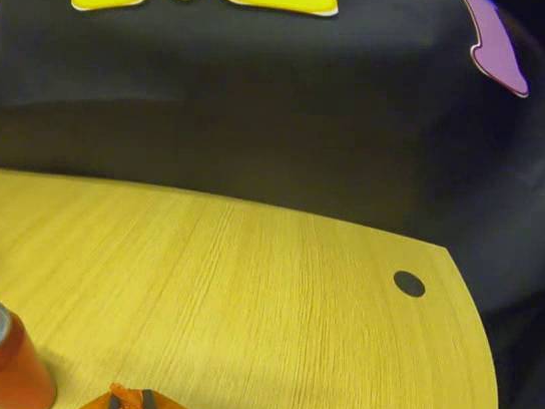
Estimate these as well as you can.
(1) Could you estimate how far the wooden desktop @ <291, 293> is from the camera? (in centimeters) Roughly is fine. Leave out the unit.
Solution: 36
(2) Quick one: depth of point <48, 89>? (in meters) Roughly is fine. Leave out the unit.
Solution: 0.39
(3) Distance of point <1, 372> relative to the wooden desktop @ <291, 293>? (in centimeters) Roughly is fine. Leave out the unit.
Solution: 30
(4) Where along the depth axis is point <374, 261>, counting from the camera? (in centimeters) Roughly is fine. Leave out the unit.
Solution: 46
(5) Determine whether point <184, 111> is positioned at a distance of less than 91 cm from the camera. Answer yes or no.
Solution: Yes
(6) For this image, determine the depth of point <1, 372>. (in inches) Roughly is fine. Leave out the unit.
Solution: 4
